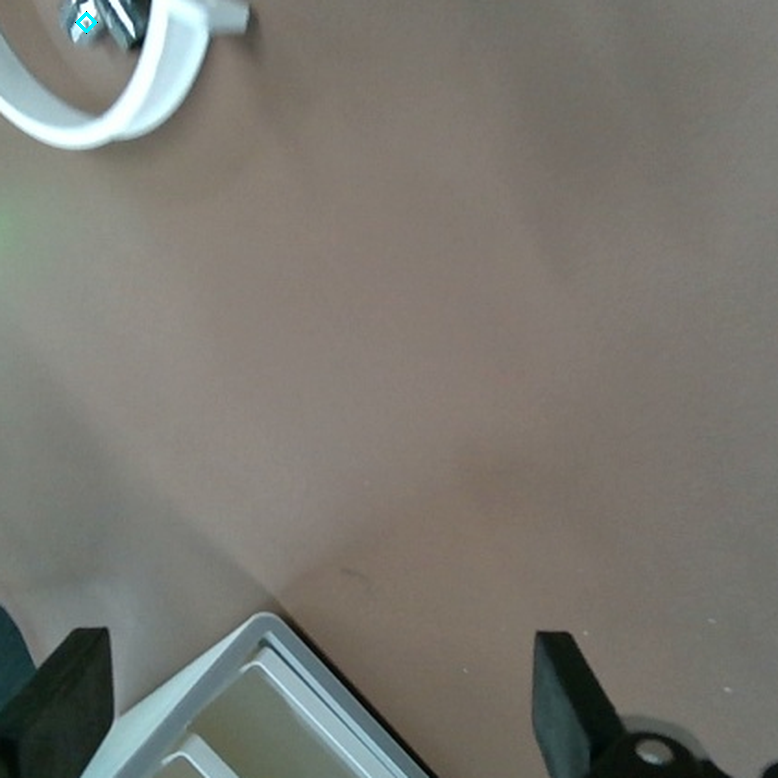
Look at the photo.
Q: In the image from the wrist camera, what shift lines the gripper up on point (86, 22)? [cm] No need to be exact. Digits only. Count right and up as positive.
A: -10, 20
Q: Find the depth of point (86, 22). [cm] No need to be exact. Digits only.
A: 28
